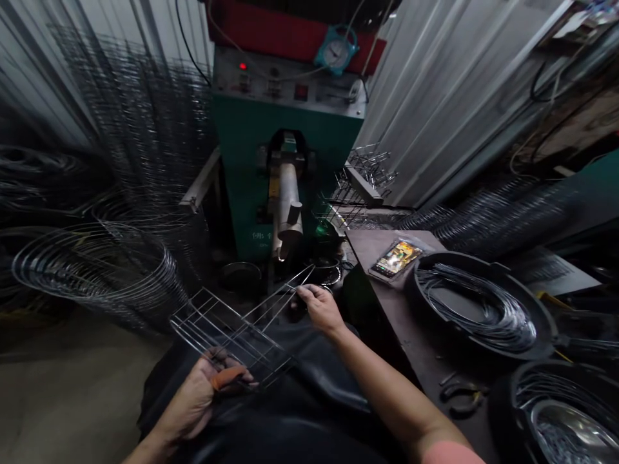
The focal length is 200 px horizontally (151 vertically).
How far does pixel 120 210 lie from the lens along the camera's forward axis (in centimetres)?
65.4

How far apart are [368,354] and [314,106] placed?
66.3 cm

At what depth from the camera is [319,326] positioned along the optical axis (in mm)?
330

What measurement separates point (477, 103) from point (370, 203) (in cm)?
118.2

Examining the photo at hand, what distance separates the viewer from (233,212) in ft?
2.515

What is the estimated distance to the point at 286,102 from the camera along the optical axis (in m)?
0.467

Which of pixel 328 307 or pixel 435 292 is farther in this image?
pixel 435 292

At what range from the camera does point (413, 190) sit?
159.1cm

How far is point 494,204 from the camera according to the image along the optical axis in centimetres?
126.3

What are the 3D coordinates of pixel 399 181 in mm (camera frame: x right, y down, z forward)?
(661, -495, 1532)

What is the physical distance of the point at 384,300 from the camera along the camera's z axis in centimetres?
61.7

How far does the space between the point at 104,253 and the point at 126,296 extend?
240 mm

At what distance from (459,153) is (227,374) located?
1766mm

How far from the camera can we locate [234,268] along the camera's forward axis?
3.374 ft

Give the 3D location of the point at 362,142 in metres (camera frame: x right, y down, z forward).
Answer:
(0.295, -0.665, 1.173)

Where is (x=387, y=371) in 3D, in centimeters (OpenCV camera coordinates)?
(11.7, 27.7, 30.1)

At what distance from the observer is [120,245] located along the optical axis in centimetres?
59.3

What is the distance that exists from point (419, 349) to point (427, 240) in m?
0.552

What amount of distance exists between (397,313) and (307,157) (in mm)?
639
